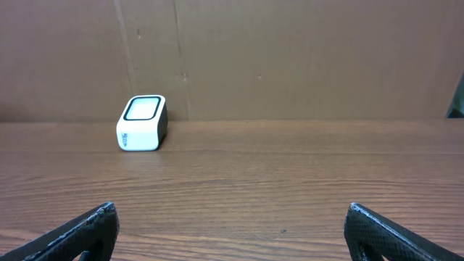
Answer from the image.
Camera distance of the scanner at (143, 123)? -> 49.8 centimetres
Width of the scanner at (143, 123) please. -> 11.0 centimetres
